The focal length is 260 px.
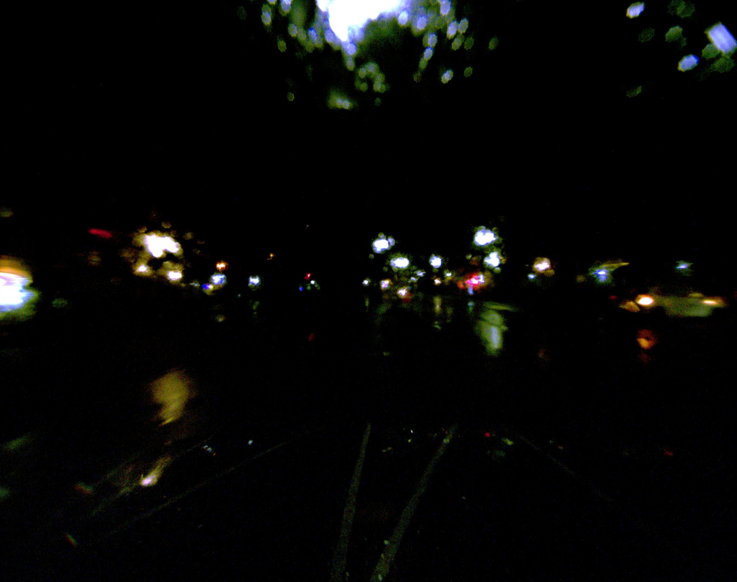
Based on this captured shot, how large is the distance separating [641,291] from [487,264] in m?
58.7

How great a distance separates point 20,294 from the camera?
726cm

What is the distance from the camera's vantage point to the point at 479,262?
6188 cm

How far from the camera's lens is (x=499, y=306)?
19076mm

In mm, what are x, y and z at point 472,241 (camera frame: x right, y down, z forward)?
(27922, -14255, 70115)

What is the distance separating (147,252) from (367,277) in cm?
6315

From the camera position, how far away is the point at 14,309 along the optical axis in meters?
7.41

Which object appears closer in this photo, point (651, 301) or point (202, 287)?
point (651, 301)

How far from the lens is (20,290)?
286 inches

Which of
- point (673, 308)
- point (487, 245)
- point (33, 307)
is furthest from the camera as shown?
point (487, 245)

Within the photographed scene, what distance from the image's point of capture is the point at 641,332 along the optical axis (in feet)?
27.5

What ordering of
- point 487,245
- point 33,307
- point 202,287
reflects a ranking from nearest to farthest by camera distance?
point 33,307
point 202,287
point 487,245

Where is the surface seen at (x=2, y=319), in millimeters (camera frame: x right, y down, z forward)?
(-10833, 757, 7637)

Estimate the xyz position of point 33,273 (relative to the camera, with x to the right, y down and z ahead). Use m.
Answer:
(-9.64, -0.59, 7.40)

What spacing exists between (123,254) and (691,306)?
1513 inches

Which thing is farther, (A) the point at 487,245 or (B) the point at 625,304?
(A) the point at 487,245

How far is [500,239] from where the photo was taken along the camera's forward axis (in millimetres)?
63487

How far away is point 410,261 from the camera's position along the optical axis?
1608cm

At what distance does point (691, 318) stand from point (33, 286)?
22665 mm

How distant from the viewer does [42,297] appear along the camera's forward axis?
755 cm

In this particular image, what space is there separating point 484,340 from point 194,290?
44.4m

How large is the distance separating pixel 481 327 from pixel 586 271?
2202 inches

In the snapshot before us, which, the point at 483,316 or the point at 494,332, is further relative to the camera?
the point at 483,316
